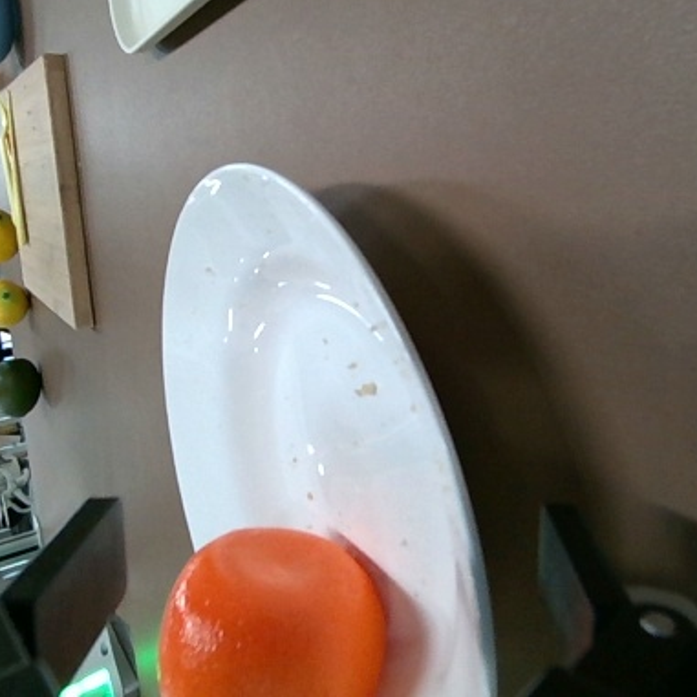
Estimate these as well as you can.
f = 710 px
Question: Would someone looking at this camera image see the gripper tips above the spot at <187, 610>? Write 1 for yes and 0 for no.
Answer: 1

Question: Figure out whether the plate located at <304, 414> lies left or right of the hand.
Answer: left

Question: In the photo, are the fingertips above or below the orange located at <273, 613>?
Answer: above

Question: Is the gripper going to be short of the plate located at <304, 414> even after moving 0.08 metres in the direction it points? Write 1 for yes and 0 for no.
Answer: 1

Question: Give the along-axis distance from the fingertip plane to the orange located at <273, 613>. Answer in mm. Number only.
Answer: 49

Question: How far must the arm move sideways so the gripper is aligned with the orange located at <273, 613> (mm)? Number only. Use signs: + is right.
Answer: -23

